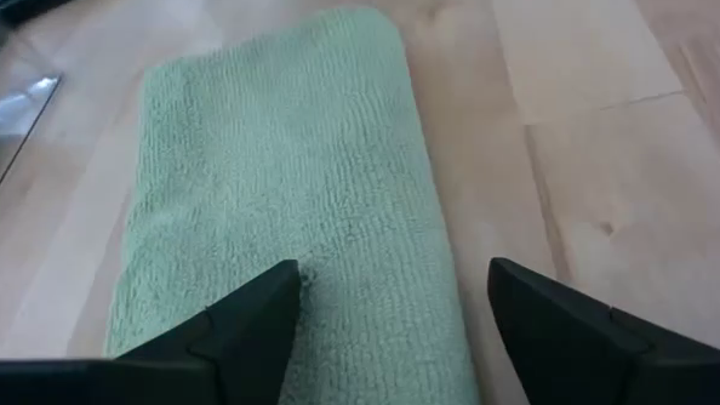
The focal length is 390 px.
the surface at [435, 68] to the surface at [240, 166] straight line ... 8.9 cm
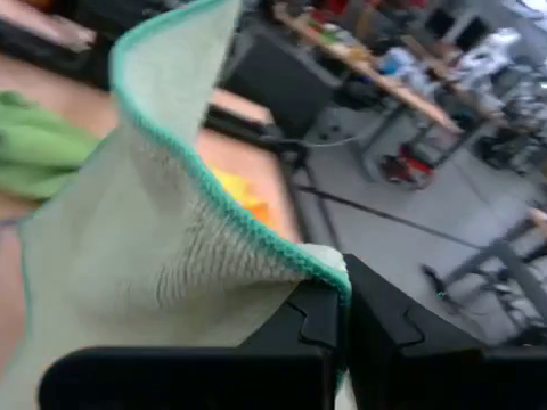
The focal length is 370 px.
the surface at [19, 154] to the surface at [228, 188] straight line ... 26.4 cm
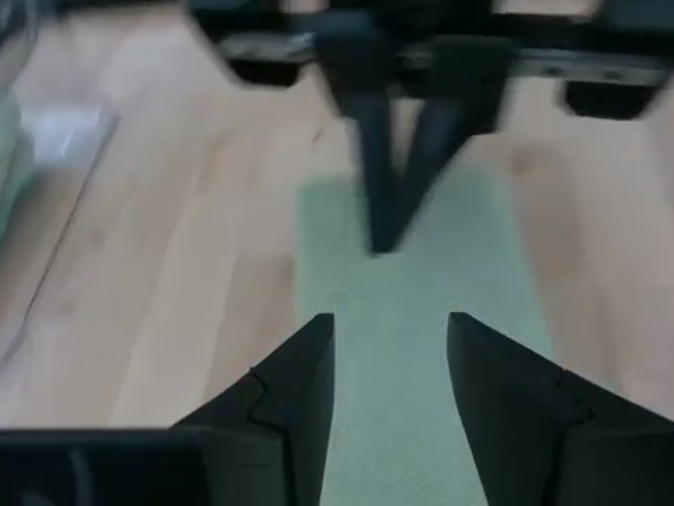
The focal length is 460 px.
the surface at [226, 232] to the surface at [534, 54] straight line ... 18.9 cm
